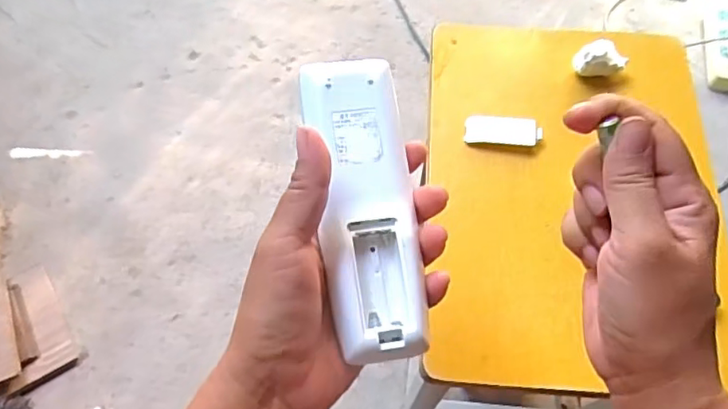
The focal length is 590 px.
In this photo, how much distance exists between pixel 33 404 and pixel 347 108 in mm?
745

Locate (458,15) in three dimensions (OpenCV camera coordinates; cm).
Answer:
(17.9, -35.9, 112.1)

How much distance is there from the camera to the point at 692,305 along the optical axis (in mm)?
243

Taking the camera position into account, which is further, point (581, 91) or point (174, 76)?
point (174, 76)

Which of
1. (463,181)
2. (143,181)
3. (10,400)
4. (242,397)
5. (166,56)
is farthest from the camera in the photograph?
(166,56)

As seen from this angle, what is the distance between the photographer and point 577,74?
0.520m

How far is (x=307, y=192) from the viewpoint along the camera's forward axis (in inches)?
10.57

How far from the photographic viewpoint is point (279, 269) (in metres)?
0.262

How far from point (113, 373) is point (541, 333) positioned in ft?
2.172

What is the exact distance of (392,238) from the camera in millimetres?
297

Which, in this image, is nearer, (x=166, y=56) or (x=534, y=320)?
(x=534, y=320)

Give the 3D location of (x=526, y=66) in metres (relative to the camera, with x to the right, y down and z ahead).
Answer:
(0.147, -0.125, 0.534)

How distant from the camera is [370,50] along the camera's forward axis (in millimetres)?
1050

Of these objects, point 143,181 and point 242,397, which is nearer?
point 242,397

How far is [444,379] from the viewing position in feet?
1.344

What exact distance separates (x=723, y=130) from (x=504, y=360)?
0.816 m

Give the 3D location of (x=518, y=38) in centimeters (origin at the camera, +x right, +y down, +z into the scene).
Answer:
(14.4, -15.5, 55.0)

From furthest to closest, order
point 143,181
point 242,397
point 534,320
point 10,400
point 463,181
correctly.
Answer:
point 143,181 > point 10,400 > point 463,181 > point 534,320 > point 242,397

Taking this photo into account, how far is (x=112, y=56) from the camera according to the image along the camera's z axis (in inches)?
43.05

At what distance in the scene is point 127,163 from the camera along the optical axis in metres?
0.993

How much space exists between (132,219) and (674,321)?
2.884ft

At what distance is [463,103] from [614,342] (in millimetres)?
299

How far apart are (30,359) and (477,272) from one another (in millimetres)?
689
